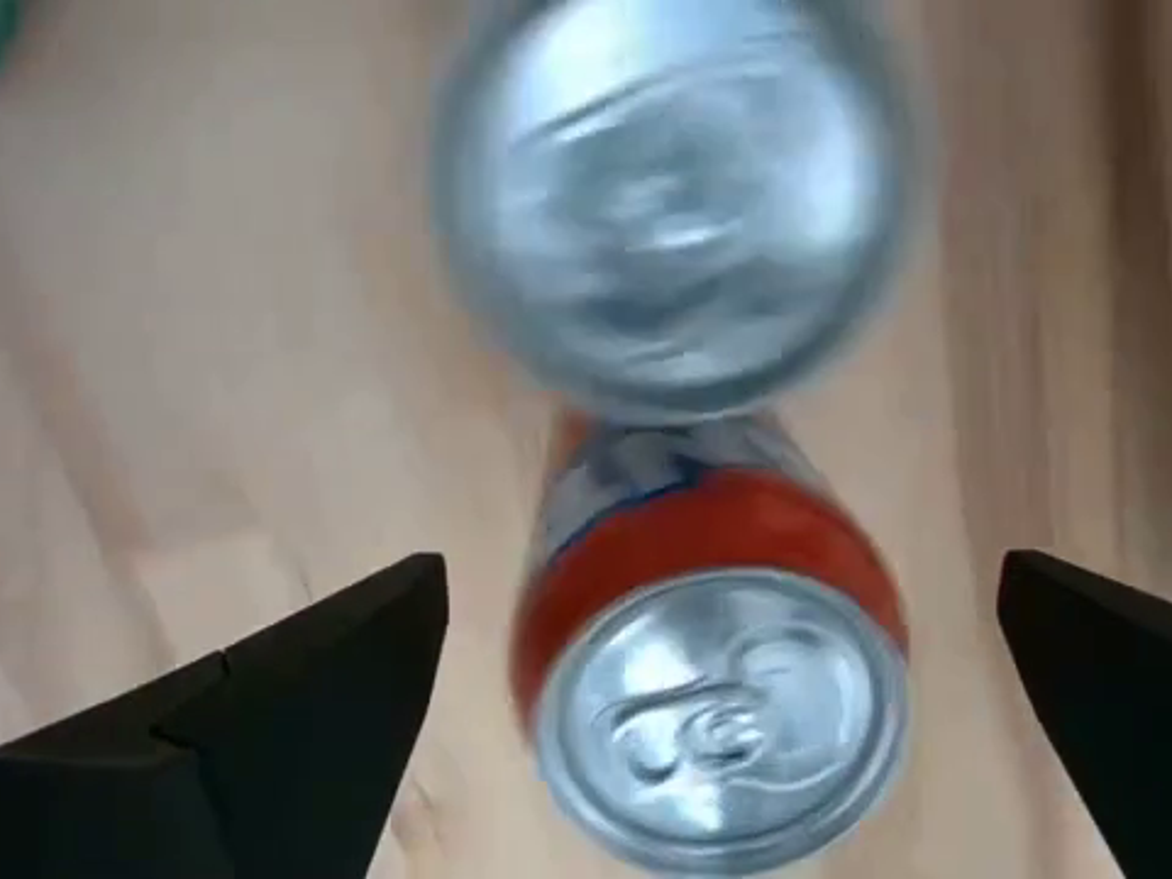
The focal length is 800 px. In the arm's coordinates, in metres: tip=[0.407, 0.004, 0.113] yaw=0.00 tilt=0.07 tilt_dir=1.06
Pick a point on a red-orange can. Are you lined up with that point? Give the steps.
Red-orange can: at (714, 660)
Going straight down, the gripper lands at: (733, 566)
Error right in the image ≈ -0.002 m
Error up in the image ≈ -0.014 m
Image right, in the arm's axes = (cos(yaw), sin(yaw)) = (cos(0.00), sin(0.00)) = (1.000, 0.000)
Image up, in the arm's axes = (-sin(yaw), cos(yaw)) = (0.000, 1.000)
Move = error right · image right + error up · image up = -0.002 · (1.000, 0.000) + (-0.014) · (0.000, 1.000) = (-0.002, -0.014) m
Goal = tip + move = (0.407, 0.004) + (-0.002, -0.014) = (0.405, -0.010) m
Length of the move = √((-0.002)² + (-0.014)²) = 0.014 m
Lined up (within 0.02 m)? 0.014 < 0.02, so yes
